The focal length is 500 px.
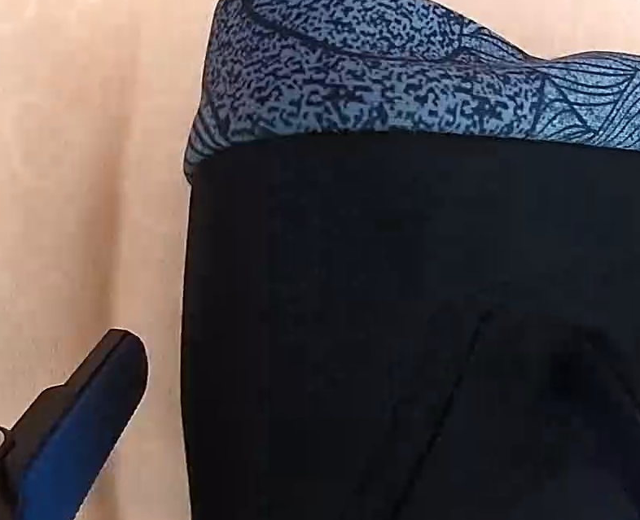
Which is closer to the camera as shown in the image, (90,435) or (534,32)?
(90,435)

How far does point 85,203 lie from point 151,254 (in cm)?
2.6

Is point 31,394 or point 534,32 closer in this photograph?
point 31,394

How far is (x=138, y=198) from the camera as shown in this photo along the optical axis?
0.475 feet

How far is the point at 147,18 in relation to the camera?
0.152m

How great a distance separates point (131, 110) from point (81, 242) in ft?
0.147

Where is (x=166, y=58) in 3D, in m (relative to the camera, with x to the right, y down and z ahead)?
(-0.052, -0.065, 0.152)

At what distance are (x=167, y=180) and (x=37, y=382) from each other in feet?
0.245

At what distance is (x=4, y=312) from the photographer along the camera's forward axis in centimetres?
12.9

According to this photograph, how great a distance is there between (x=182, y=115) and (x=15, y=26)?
71 mm

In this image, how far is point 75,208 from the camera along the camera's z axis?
0.457 ft

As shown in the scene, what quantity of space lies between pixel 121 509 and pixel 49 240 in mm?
84

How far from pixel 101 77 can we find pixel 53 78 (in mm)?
17

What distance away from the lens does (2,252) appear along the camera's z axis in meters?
0.130

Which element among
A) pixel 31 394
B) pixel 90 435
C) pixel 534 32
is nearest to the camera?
pixel 90 435

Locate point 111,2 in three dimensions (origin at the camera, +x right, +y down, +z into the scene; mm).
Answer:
(-76, -87, 149)

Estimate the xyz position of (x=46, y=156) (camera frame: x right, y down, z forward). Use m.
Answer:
(-0.086, -0.029, 0.137)

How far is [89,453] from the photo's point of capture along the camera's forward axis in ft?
0.285

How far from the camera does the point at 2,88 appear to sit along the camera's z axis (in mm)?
133

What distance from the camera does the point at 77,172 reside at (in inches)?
5.53

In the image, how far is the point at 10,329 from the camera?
129 millimetres

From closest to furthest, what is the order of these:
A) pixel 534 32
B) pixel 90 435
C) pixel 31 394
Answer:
pixel 90 435
pixel 31 394
pixel 534 32
